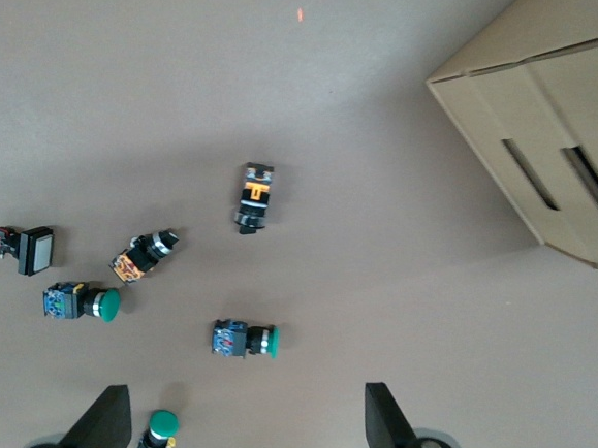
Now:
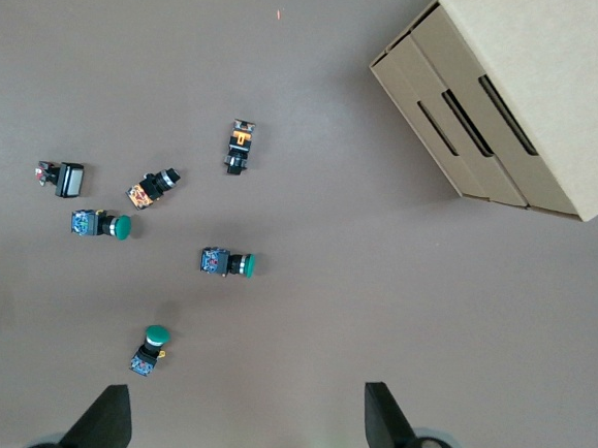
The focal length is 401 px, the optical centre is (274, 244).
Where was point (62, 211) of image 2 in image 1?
[30, 288]
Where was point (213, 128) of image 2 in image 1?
[218, 173]
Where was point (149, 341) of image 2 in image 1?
[154, 434]
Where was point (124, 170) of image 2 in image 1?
[105, 232]
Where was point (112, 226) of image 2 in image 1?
[95, 306]
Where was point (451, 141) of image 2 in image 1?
[553, 195]
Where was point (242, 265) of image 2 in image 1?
[264, 344]
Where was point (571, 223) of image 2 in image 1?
out of view
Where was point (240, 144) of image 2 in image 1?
[255, 198]
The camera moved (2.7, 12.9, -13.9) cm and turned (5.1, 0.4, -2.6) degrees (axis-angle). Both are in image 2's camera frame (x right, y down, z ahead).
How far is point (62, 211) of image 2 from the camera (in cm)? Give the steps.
Match in image 1: (30, 288)
Lens distortion: small
With the camera's turn undone = (30, 288) rotated by (-5.1, -0.4, 2.6) degrees = (20, 313)
Shift in y = 313 - 211 = 102 px
Pixels from centre = 313 - 244 = 69 px
Depth = (focal length * move down - pixels from centre * move ahead) / shift = (401 * 12.9 - 69 * (-13.9)) / 102 = (5172.9 - (-959.1)) / 102 = 6132 / 102 = 60.1 cm
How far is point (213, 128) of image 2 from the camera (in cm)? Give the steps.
Match in image 1: (218, 173)
Lens distortion: small
With the camera's turn undone = (218, 173) rotated by (-5.1, -0.4, 2.6) degrees = (218, 207)
Shift in y = 207 - 128 = 79 px
Pixels from centre = 207 - 244 = -37 px
Depth = (focal length * move down - pixels from centre * move ahead) / shift = (401 * 12.9 - (-37) * (-13.9)) / 79 = (5172.9 - 514.3) / 79 = 4658.6 / 79 = 59.0 cm
